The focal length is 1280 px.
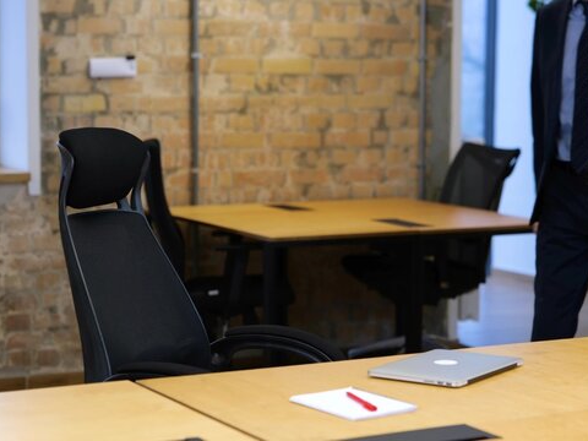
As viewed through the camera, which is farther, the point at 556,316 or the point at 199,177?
the point at 199,177

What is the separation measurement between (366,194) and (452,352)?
3806 millimetres

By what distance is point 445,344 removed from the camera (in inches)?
259

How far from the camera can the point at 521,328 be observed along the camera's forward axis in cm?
724

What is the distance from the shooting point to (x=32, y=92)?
18.8 ft

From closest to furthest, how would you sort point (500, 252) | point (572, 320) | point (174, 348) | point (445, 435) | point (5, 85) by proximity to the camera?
point (445, 435) < point (174, 348) < point (572, 320) < point (5, 85) < point (500, 252)

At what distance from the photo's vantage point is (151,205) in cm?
523

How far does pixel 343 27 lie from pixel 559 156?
7.74 ft

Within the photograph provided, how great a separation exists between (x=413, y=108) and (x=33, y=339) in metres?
2.29

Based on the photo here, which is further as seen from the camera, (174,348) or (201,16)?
(201,16)

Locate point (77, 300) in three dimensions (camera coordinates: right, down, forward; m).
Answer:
(-0.55, 0.21, 3.26)

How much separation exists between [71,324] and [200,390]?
3.49 m

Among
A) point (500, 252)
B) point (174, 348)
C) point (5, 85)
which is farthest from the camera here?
point (500, 252)

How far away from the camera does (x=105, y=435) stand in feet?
7.10

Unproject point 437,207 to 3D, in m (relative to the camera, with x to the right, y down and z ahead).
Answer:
(0.69, -0.06, 6.10)

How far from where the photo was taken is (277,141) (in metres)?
6.32

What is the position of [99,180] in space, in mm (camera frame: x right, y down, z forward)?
(-502, -103, 3299)

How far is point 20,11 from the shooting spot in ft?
18.8

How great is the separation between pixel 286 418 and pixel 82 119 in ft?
12.4

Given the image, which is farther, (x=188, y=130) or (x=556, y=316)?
(x=188, y=130)

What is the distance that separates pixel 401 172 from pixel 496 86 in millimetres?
2510

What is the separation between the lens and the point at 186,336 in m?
3.48

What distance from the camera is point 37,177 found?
18.9 feet
